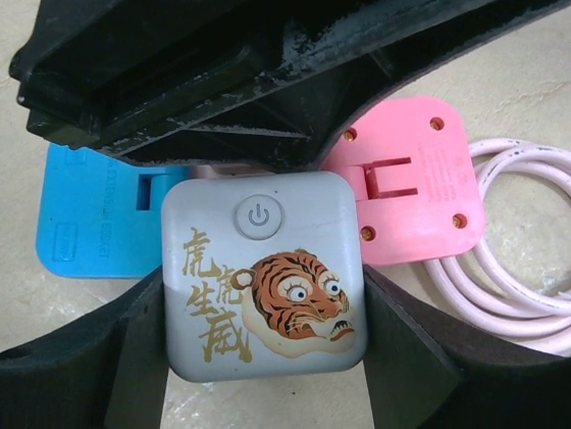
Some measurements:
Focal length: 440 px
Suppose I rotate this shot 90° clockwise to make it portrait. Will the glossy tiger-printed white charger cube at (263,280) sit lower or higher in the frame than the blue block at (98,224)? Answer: lower
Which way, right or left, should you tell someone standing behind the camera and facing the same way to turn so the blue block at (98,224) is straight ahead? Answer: left
